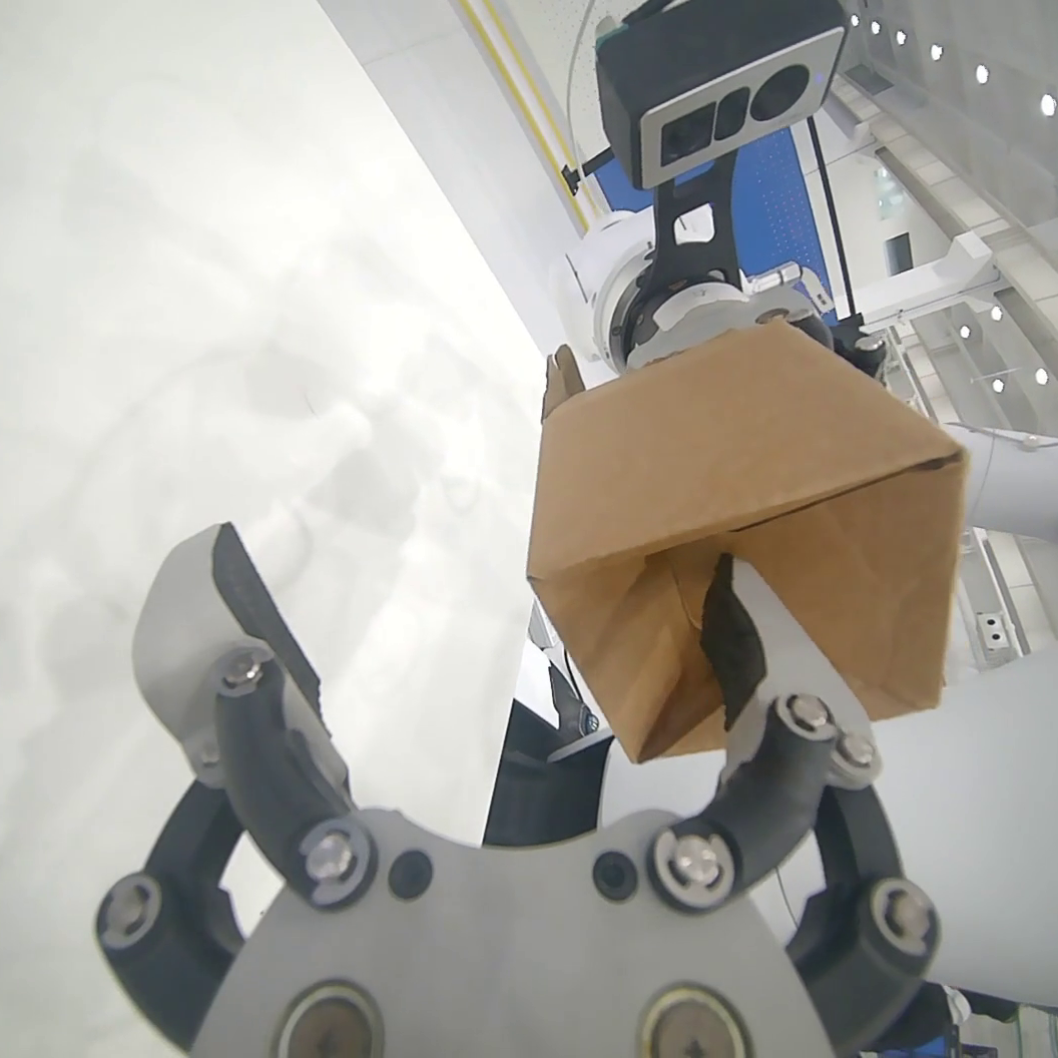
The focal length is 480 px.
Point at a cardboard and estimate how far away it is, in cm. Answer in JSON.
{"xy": [754, 446], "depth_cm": 9.8}
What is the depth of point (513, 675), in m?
0.475
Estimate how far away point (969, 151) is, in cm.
381.2
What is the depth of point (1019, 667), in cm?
32.7
